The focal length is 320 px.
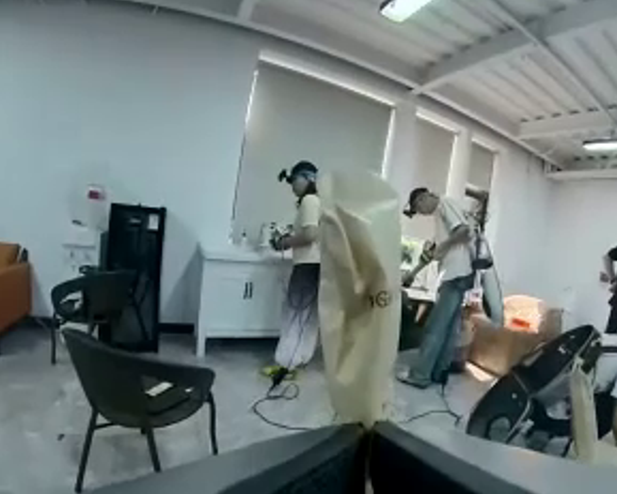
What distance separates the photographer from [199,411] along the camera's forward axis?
1619mm

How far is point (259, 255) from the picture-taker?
2.47 meters

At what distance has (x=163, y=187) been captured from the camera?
100.04 inches

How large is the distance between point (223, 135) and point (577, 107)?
3.77 m

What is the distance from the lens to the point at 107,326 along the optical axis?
2112 millimetres

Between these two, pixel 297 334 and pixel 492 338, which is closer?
pixel 297 334

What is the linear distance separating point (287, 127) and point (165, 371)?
2.55 meters

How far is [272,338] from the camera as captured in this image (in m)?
2.82

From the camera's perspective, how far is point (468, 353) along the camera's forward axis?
2.65m

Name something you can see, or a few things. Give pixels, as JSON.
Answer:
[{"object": "wrapped toothbrush", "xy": [361, 296]}]

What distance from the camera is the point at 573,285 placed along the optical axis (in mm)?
3908

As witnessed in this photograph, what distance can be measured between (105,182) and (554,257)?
580.7 centimetres

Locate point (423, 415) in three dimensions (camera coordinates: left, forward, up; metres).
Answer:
(-0.698, 1.762, -1.056)

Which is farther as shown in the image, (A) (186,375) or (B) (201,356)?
(B) (201,356)

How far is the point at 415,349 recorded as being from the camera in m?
2.92

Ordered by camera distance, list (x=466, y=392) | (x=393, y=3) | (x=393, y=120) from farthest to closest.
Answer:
(x=393, y=120)
(x=466, y=392)
(x=393, y=3)

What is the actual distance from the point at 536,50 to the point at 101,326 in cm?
407.1

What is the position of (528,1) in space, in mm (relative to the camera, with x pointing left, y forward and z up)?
(-1463, 1660, 1787)
